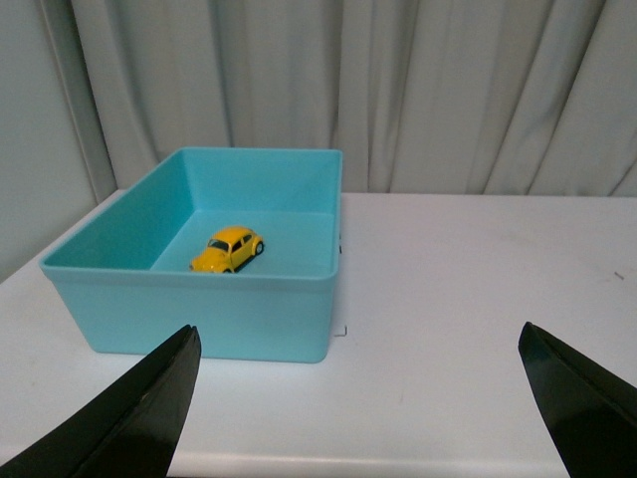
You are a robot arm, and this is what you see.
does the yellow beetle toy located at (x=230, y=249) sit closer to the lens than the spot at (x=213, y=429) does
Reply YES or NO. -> NO
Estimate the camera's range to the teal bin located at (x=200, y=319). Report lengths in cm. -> approx. 33.5 cm
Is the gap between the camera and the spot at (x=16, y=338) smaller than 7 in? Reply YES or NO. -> NO
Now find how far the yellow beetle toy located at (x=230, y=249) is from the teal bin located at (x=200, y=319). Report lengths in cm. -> approx. 14.3 cm
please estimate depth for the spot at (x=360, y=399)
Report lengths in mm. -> approx. 344 mm
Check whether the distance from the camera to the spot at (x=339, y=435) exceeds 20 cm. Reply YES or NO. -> YES
